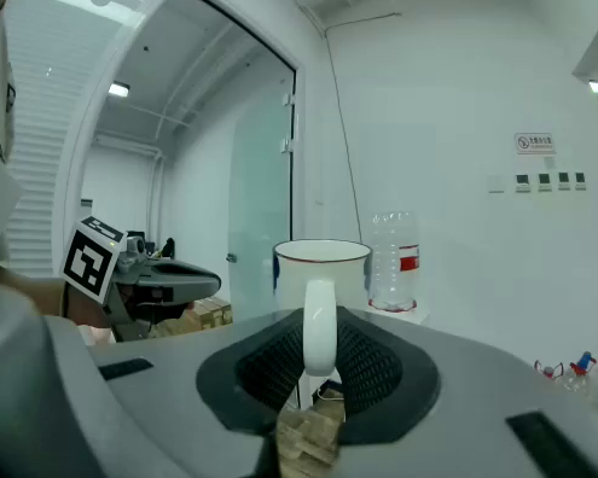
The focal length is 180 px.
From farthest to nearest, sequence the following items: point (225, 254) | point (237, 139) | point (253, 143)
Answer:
point (225, 254) > point (237, 139) > point (253, 143)

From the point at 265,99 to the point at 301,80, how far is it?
1.236ft

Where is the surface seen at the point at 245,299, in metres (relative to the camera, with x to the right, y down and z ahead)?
(-0.432, 0.495, 1.451)

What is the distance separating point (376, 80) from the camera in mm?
867

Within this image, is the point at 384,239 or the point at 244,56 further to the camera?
the point at 244,56

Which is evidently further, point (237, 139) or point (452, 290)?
point (237, 139)

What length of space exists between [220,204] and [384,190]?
5.625 feet

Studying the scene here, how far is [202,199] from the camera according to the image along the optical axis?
2252mm

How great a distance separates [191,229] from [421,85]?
298.7 cm

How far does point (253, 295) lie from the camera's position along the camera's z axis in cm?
135.1

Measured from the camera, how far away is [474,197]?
0.643 metres

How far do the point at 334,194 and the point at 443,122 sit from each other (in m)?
0.783

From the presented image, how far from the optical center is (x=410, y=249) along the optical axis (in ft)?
2.142

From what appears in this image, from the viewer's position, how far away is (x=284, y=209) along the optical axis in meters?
1.026

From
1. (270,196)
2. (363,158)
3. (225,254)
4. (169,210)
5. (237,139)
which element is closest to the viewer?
(363,158)

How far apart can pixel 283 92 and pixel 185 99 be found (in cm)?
232.6

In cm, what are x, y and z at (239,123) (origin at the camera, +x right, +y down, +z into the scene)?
(-59.7, -109.0, 152.9)

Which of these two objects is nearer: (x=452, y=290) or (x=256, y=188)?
(x=452, y=290)

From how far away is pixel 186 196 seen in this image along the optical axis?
2.608 meters

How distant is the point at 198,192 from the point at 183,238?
0.880 meters

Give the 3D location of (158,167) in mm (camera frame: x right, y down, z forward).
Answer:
(-2899, -1372, 3117)

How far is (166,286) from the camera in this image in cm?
19.4

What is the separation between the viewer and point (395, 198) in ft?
2.941
